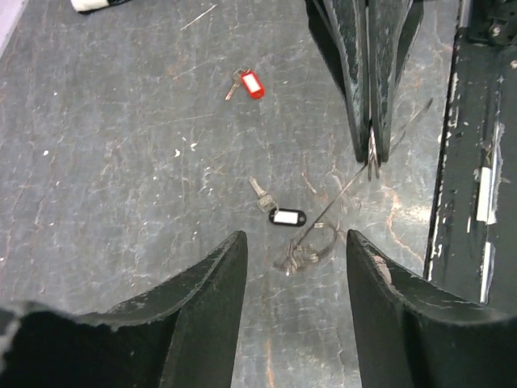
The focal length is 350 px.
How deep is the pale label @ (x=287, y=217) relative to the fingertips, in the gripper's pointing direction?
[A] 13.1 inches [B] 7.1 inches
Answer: B
